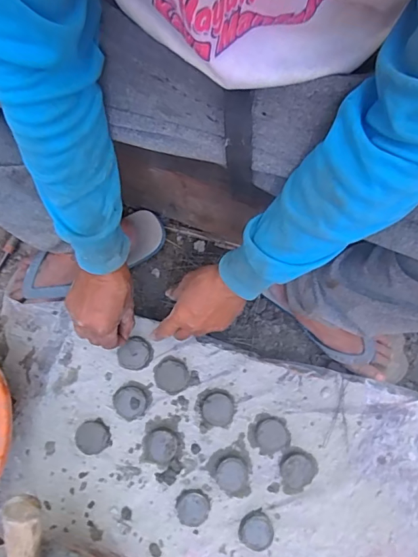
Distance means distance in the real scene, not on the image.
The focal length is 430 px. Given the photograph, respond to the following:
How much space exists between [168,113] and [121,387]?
1.232 feet

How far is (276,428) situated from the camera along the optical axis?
0.600 m

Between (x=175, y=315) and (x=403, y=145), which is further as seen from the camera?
(x=175, y=315)

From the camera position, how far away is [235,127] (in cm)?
40.4

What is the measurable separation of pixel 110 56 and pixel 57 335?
40.0 cm

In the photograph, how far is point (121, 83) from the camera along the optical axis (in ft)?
1.413

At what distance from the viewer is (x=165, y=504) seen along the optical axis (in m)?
0.586

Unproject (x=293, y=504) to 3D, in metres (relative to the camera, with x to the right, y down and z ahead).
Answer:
(0.114, 0.307, 0.587)

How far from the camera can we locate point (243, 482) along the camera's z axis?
58.2 cm

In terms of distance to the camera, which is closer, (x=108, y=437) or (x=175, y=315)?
(x=175, y=315)

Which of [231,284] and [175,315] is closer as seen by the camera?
[231,284]

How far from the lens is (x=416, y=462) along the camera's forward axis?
23.73 inches

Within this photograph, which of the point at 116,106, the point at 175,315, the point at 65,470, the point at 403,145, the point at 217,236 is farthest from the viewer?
the point at 217,236

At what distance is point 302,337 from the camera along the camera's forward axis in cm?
70.1

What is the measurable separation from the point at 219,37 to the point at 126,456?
0.522 m

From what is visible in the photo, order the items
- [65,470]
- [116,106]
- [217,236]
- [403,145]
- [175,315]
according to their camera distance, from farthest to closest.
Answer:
[217,236]
[65,470]
[175,315]
[116,106]
[403,145]

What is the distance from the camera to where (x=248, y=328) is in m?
0.708

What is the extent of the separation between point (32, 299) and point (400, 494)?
0.604 meters

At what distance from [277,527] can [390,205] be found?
0.458m

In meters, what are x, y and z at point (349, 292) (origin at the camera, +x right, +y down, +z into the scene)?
(0.175, 0.018, 0.539)

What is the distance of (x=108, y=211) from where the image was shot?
0.484m

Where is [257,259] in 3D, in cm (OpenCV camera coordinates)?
(4.9, -2.0, 44.2)

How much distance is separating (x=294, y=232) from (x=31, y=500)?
0.370m
